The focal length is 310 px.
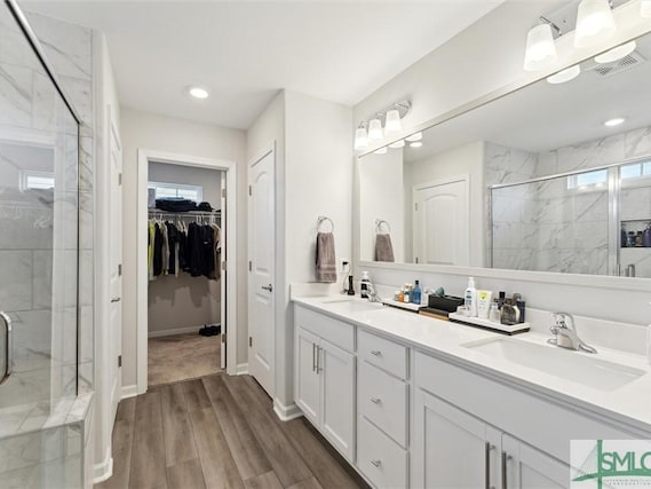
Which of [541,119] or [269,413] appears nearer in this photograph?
[541,119]

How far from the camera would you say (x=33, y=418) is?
4.53 ft

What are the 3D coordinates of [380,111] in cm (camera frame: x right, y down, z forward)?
(41, -100, 235)

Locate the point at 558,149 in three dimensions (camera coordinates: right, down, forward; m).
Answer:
(1.03, -0.42, 1.38)

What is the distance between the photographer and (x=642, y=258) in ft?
3.74

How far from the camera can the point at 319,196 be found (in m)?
2.48

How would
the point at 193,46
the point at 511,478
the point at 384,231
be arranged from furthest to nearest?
the point at 384,231 > the point at 193,46 > the point at 511,478

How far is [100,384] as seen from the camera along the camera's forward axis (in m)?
1.75

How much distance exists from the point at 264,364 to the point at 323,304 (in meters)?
0.97

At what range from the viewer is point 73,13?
5.28 feet

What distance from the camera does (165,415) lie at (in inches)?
91.7

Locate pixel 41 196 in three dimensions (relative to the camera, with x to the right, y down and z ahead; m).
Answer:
(-1.36, -0.23, 1.47)

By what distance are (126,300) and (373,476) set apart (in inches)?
91.4

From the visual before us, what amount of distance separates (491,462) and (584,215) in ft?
3.36

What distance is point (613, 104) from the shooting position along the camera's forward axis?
4.01 ft

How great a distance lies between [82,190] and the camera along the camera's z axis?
1745 millimetres

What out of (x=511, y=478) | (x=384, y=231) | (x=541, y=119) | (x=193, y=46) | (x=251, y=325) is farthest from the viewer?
(x=251, y=325)

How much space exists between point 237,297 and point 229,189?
1093 mm

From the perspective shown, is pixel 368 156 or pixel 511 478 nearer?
pixel 511 478

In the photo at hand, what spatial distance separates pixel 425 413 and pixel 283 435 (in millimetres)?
1235

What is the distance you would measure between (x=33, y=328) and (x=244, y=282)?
1788mm

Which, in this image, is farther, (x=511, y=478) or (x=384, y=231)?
(x=384, y=231)

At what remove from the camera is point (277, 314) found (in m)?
2.43
